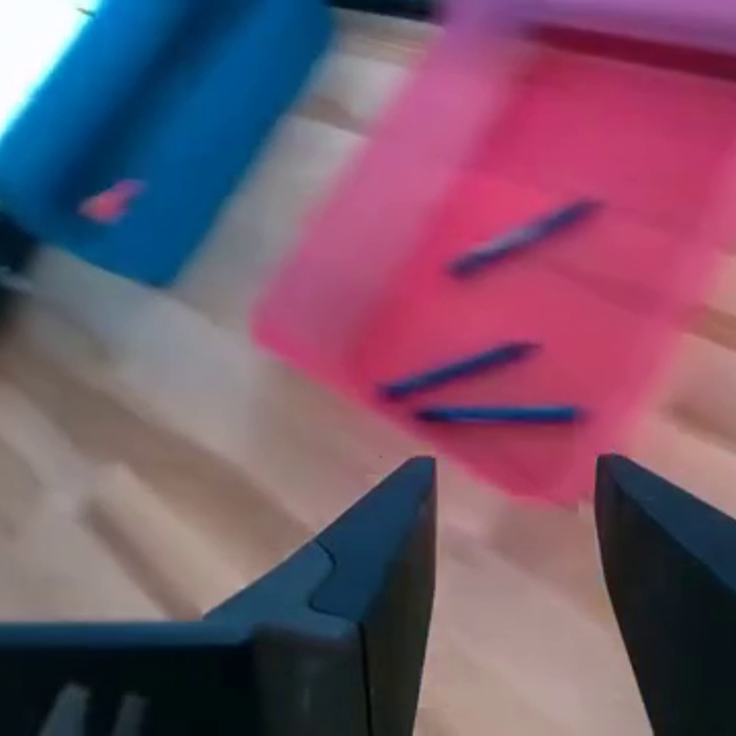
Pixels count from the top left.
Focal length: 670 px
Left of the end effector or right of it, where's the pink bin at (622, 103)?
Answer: right
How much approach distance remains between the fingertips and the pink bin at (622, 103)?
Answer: 12.1 inches
